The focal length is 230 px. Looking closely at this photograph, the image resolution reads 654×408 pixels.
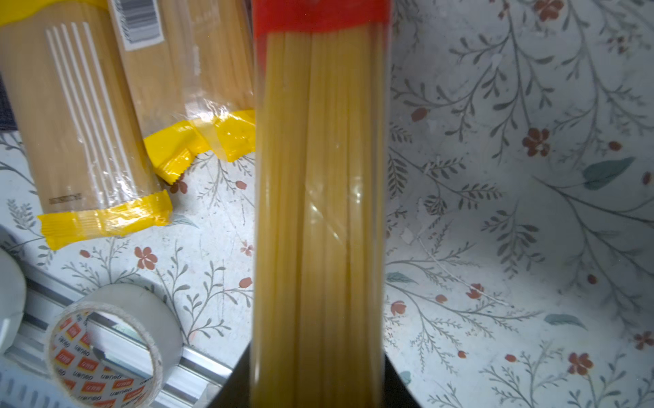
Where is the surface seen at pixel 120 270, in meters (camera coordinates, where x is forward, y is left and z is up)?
(0.181, 0.154, -0.053)

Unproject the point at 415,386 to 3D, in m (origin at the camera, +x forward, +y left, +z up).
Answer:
(0.184, -0.081, -0.142)

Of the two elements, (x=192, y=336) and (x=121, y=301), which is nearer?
(x=121, y=301)

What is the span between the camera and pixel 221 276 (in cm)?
17.7

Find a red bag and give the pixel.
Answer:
(318, 177)

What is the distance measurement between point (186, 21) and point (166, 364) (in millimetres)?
215

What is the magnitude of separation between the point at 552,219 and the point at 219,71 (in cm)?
23.3

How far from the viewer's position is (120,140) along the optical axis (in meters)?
0.138

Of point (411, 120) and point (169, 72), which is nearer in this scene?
point (169, 72)

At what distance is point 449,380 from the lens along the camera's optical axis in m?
0.181

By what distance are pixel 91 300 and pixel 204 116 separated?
0.149 metres

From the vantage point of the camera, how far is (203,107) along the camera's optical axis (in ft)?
0.408

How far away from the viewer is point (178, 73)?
127 mm

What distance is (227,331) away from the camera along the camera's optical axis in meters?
0.184

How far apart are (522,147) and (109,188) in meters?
0.268

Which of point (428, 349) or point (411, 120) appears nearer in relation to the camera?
point (411, 120)

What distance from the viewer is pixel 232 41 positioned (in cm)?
12.3

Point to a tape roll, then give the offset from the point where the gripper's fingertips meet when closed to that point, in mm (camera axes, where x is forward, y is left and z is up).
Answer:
[106, 349], offset (99, 176, -70)

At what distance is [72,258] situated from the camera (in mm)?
182
